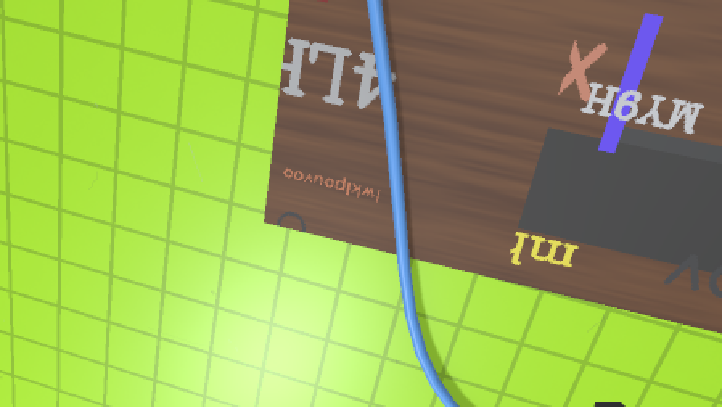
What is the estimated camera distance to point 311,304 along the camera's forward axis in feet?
0.653

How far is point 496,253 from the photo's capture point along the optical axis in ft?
0.593

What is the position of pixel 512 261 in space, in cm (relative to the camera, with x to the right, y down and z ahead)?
(4.1, 1.6, 18.1)

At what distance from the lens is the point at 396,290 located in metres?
0.192

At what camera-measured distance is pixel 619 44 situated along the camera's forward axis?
0.157 m

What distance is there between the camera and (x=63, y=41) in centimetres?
18.4

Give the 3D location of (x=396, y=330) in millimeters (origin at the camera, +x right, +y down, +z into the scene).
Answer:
(11, 38, 197)

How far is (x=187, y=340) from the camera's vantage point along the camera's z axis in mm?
213

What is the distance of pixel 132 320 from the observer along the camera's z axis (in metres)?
0.215

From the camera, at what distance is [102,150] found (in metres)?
0.194

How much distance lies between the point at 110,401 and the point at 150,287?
54 millimetres

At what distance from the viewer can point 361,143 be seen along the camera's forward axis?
17.7 centimetres

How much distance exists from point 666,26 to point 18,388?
238 mm

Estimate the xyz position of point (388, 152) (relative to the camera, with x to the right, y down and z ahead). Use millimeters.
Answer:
(7, -13, 173)
